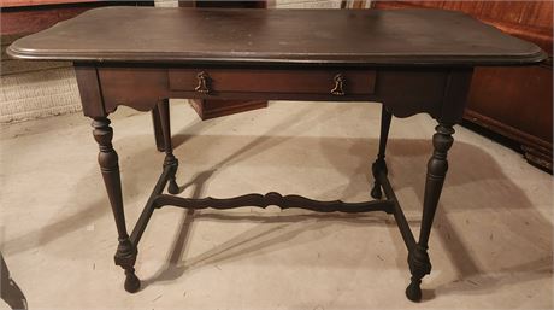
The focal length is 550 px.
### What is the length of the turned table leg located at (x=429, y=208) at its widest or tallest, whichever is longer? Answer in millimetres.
Looks like 466 millimetres.

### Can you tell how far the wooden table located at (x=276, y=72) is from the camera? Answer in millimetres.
I'd say 1306 millimetres.

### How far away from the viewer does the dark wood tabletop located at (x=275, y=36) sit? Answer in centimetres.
It's roughly 138.5 centimetres from the lens.

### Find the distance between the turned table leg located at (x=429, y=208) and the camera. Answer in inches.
It's about 58.4 inches away.

